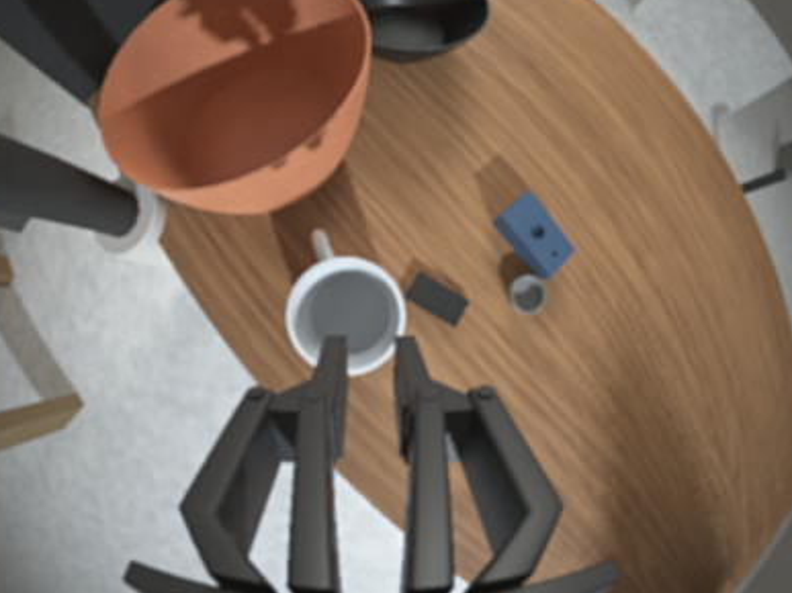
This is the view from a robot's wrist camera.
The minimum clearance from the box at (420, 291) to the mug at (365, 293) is 10 millimeters.
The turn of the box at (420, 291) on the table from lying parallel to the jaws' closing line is 31°.
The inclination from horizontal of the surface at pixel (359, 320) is 0°.
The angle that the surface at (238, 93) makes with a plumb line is 89°.
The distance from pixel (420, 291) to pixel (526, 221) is 113 millimeters.
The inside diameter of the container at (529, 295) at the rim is 32 millimeters.
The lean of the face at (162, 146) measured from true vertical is 12°.
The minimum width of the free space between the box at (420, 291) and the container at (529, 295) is 38 millimeters.
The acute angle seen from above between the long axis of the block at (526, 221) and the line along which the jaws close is 50°.
